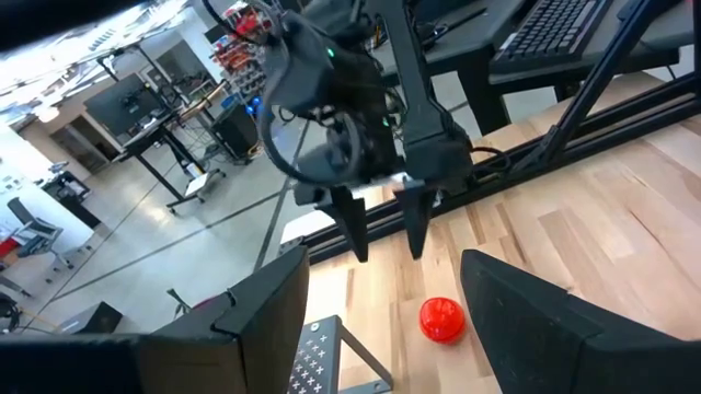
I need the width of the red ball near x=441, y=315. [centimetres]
roughly 5.1 centimetres
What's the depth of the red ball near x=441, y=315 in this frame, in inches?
roughly 16.0 inches
